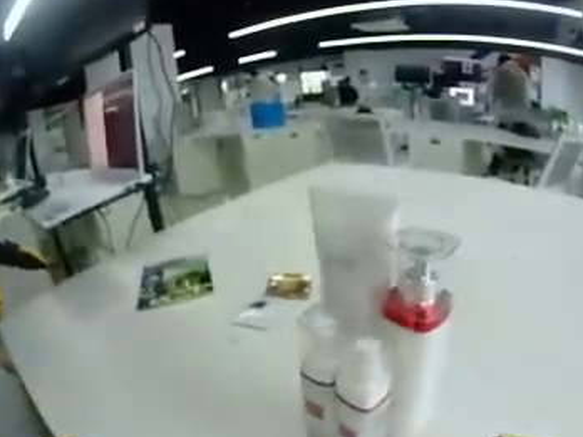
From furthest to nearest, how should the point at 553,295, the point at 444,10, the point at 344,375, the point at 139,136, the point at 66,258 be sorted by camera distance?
the point at 444,10 → the point at 66,258 → the point at 139,136 → the point at 553,295 → the point at 344,375

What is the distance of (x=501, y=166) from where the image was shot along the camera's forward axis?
2.86 metres

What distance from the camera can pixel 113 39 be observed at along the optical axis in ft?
1.90

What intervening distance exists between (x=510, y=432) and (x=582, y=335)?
0.20 metres

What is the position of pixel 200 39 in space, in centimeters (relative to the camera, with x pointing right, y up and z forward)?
(-140.7, 293.9, 505.7)

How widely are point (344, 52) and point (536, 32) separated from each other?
3029 mm

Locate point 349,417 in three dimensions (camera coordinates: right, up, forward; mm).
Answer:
(36, -119, 188)

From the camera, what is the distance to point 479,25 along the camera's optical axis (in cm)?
412.7

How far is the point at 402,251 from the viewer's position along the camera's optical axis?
0.656 ft

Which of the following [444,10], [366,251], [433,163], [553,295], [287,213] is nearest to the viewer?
[366,251]

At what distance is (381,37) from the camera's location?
4860mm

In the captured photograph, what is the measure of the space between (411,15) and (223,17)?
2.72 metres

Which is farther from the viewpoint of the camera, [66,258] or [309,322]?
[66,258]

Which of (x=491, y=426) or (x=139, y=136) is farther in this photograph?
(x=139, y=136)

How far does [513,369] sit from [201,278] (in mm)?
448

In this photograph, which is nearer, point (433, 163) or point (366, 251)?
point (366, 251)

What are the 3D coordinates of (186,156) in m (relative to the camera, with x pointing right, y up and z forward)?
(-1.096, 0.687, 3.633)

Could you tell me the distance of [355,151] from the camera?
2.16m

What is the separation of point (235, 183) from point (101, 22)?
10.031 ft

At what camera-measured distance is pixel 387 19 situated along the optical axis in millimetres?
4720

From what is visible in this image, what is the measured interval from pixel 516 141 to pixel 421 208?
79.33 inches

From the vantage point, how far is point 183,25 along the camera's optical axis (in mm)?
4561

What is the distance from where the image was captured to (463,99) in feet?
14.63
